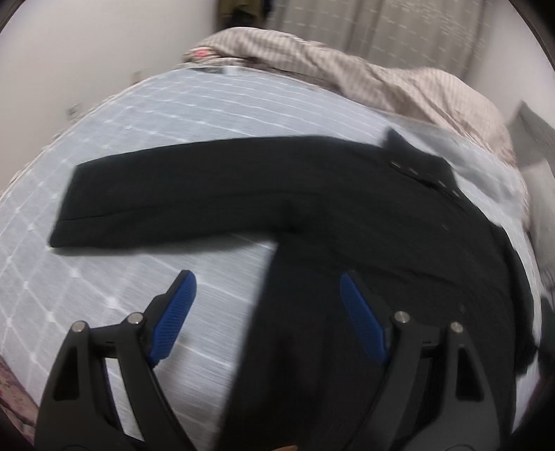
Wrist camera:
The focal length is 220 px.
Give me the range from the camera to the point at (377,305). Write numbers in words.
eight centimetres

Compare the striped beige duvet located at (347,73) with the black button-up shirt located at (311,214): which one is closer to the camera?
the black button-up shirt

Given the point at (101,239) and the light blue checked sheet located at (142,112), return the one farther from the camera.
the light blue checked sheet located at (142,112)

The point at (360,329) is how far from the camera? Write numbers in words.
nine centimetres

